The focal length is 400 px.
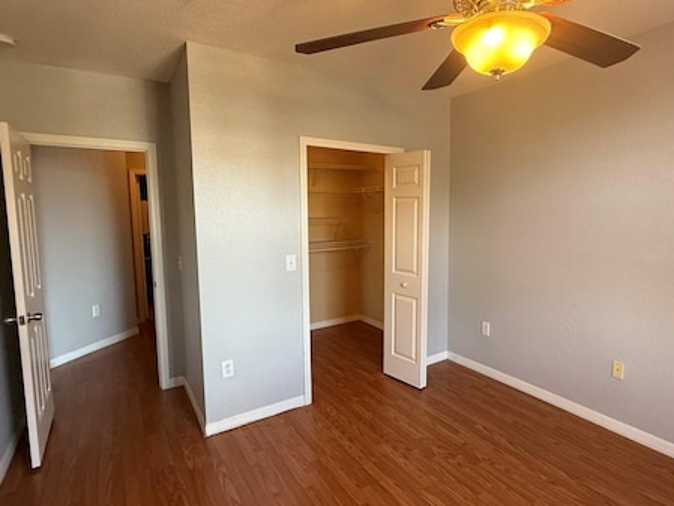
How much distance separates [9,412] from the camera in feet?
9.06

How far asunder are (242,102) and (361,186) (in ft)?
8.33

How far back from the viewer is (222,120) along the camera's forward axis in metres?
2.65

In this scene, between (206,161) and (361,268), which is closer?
(206,161)

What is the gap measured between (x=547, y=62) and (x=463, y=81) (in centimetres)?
65

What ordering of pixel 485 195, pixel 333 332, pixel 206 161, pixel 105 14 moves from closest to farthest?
1. pixel 105 14
2. pixel 206 161
3. pixel 485 195
4. pixel 333 332

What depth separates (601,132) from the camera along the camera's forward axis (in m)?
2.45

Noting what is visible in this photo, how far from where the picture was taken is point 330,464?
7.96ft

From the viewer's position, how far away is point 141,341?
4.85 metres

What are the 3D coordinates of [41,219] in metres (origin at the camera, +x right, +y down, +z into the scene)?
(-2.75, -0.32, 4.15)

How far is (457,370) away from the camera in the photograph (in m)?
3.63

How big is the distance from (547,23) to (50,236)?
15.1 feet

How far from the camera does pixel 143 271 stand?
548cm

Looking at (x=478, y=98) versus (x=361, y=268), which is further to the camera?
(x=361, y=268)

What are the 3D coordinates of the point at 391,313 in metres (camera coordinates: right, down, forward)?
(0.51, 0.53, 3.54)

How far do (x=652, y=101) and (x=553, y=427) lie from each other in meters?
2.20

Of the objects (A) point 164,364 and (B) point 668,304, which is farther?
(A) point 164,364

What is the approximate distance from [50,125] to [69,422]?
2068 mm

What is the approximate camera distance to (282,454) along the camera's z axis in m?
2.56

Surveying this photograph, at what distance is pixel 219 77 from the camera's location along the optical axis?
103 inches

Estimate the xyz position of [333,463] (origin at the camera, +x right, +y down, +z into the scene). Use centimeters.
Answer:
(0, 126, 244)

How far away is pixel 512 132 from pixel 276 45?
1.89 meters

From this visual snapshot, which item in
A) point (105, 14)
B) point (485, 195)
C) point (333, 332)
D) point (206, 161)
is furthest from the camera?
point (333, 332)
